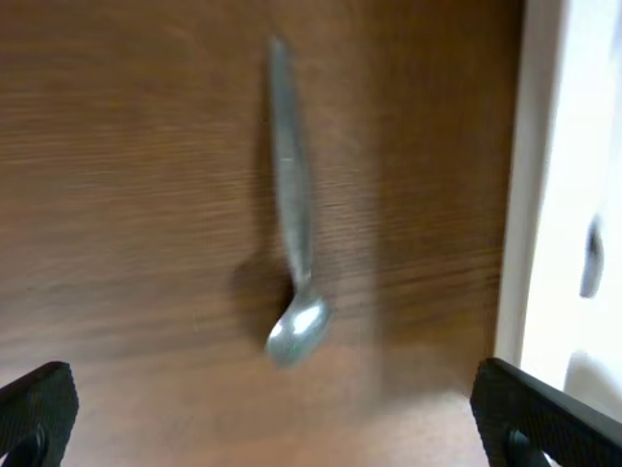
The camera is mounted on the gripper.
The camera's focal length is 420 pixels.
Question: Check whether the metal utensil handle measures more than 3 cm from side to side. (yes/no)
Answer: No

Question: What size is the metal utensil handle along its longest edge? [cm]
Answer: I'd say 9.3 cm.

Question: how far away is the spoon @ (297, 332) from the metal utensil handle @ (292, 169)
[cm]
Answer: Around 6.9 cm, point to point.

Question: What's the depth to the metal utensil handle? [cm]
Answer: It's roughly 16.0 cm from the lens.

